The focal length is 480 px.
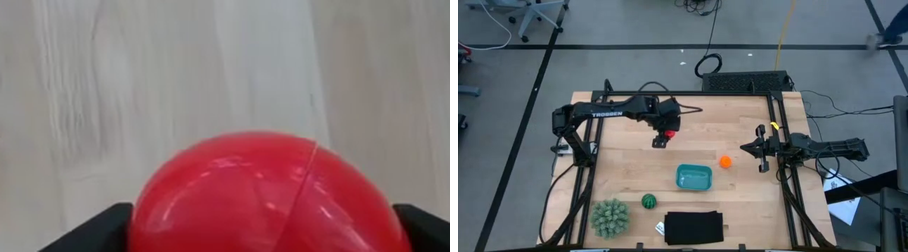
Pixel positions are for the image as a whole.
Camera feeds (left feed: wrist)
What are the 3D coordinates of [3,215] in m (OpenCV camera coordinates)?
(-0.113, 0.046, 0.241)

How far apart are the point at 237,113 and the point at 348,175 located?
0.148 meters

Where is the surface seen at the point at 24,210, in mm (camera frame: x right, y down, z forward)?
(-102, 43, 240)

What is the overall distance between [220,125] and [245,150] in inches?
5.76

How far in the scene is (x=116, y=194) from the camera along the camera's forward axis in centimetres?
23.6

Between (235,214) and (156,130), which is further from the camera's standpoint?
(156,130)

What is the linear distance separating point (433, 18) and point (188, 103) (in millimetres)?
122

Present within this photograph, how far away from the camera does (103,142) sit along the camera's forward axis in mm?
237

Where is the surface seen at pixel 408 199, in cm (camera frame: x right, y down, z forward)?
(8.7, 3.5, 22.2)

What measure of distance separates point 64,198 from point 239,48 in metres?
0.115

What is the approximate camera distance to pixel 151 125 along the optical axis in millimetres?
235

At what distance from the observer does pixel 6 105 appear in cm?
24.2

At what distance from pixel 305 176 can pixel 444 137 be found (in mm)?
166

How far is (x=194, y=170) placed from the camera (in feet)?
0.276

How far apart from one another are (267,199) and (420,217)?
0.129 ft

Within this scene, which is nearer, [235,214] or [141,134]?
[235,214]

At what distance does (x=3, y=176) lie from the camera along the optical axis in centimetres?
24.1

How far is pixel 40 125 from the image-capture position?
0.240 meters

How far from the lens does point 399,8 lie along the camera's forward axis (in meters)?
0.224

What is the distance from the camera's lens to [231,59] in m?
0.232
